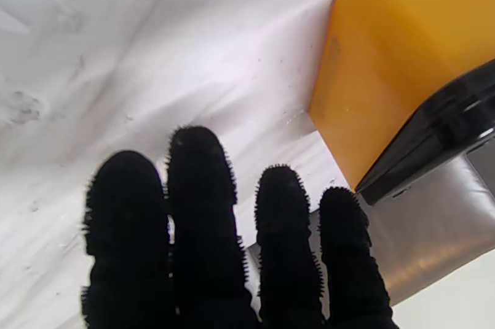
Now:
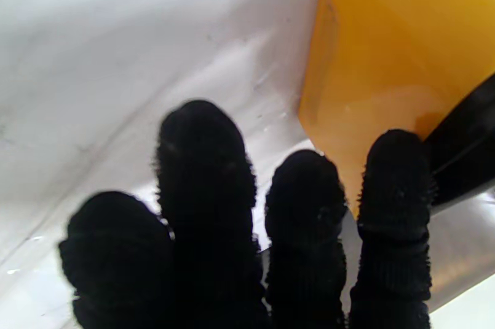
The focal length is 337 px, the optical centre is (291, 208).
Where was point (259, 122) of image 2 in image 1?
[284, 117]
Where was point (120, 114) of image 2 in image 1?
[195, 111]
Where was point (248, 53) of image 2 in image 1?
[282, 69]
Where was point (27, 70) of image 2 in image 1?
[152, 84]
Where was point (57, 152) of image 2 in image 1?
[151, 137]
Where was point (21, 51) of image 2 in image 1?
[153, 73]
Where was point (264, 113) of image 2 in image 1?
[288, 110]
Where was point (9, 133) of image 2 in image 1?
[130, 124]
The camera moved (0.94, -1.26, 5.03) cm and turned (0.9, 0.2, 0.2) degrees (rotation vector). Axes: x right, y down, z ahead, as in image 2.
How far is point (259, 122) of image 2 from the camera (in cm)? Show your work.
In image 1: (284, 117)
Lens distortion: small
Without the rotation = (284, 117) rotated by (-0.9, -0.2, -0.2) degrees = (283, 123)
Shift in x = 283 - 259 = 24 px
Pixels from centre = 283 - 291 = -8 px
Depth = (focal length * move right - pixels from centre * move ahead) / shift = (337 * 0.94 - (-8) * 5.03) / 24 = (316.78 - (-40.24)) / 24 = 357.02 / 24 = 14.9 cm
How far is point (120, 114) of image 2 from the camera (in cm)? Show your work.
In image 1: (195, 111)
Lens distortion: small
Without the rotation = (195, 111) rotated by (-0.9, -0.2, -0.2) degrees = (194, 117)
Shift in x = 194 - 120 = 74 px
Pixels from centre = 194 - 291 = -97 px
Depth = (focal length * move right - pixels from centre * move ahead) / shift = (337 * 0.94 - (-97) * 5.03) / 74 = (316.78 - (-487.91)) / 74 = 804.69 / 74 = 10.9 cm
